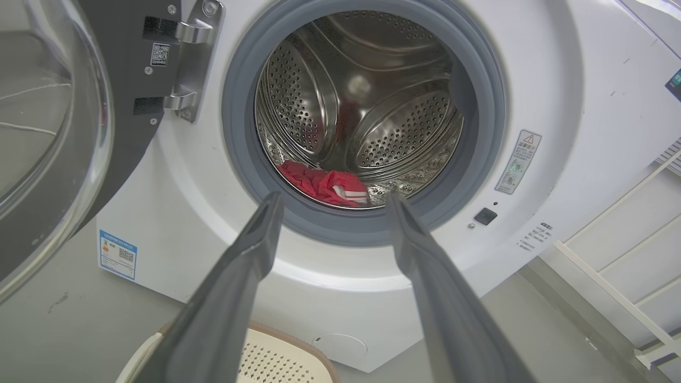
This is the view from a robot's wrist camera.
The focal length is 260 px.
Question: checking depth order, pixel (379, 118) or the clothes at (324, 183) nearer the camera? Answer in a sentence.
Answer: In the depth comparison of pixel (379, 118) and the clothes at (324, 183), the closer one is the clothes at (324, 183).

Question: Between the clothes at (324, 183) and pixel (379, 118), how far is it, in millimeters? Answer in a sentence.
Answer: From pixel (379, 118) to the clothes at (324, 183) it is 280 mm.

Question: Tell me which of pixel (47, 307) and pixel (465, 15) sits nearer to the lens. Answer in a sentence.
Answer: Measured from the camera, the closer of pixel (47, 307) and pixel (465, 15) is pixel (465, 15).

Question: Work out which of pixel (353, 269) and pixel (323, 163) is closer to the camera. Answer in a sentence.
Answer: Between pixel (353, 269) and pixel (323, 163), the one more in the foreground is pixel (353, 269).

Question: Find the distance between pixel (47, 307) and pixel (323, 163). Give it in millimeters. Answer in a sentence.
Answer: A straight line from pixel (47, 307) to pixel (323, 163) would be 635 mm long.

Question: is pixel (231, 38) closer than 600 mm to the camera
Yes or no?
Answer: yes

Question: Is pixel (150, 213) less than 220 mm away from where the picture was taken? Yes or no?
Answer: no

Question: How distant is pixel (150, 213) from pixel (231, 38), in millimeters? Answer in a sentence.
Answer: The vector from pixel (231, 38) to pixel (150, 213) has a length of 286 mm.

